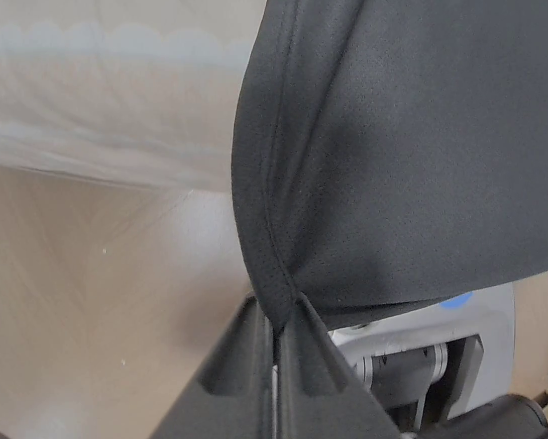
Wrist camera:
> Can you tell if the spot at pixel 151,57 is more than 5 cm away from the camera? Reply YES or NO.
YES
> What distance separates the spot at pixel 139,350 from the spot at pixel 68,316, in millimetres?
They're about 199 mm apart.
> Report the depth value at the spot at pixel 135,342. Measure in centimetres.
Somewhere near 60.5 cm.
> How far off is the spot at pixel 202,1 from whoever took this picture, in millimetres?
Roughly 95 mm from the viewpoint.
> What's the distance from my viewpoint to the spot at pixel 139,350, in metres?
Close to 0.610 m.
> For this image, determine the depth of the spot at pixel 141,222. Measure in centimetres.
It's 56.4 cm away.
